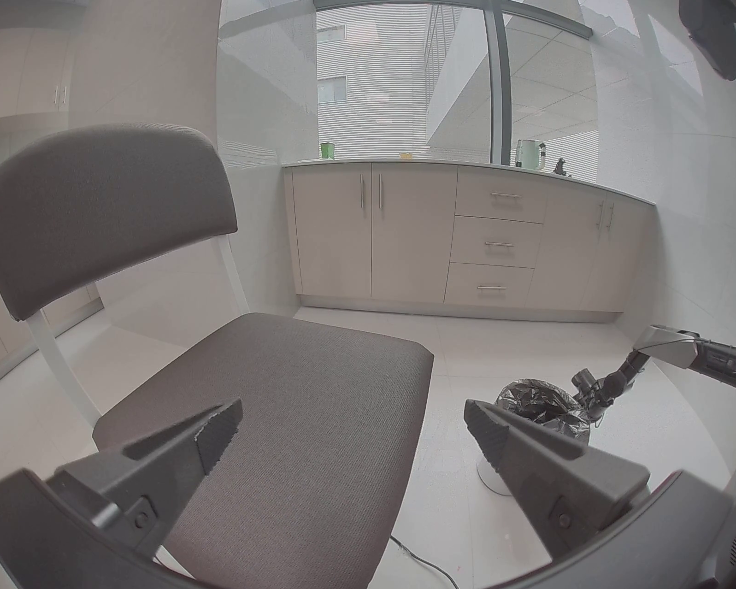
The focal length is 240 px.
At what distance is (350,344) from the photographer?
1.164ft

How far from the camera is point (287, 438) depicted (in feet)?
0.682

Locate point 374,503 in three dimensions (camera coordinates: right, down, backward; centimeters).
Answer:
(0.8, 17.2, -15.9)

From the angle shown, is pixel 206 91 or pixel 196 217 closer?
pixel 196 217

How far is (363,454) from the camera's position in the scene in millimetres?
198

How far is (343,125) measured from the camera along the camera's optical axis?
135.5 cm

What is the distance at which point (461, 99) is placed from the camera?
1.154m

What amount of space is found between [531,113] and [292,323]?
185.2 centimetres

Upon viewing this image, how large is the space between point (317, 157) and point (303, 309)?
3.138 feet

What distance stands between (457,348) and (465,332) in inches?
5.98

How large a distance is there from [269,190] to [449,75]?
135.1cm

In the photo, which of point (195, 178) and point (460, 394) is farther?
point (460, 394)

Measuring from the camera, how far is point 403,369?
1.008ft

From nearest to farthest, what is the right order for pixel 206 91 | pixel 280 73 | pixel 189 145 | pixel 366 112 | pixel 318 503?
pixel 318 503 < pixel 189 145 < pixel 206 91 < pixel 280 73 < pixel 366 112

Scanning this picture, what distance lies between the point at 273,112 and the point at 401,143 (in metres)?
0.871

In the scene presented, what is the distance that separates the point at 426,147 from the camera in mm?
1368

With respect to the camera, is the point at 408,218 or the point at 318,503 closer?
the point at 318,503

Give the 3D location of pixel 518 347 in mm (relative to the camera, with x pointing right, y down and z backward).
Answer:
(726, 258, -1042)

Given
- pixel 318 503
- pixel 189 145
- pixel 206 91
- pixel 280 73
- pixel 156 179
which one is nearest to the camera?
pixel 318 503

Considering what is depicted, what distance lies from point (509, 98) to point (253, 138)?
1441mm

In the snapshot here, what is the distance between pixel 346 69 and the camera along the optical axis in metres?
1.183

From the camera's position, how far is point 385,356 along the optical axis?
0.331 m

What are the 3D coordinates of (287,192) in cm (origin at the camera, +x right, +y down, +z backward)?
(-37.8, -48.2, -103.5)
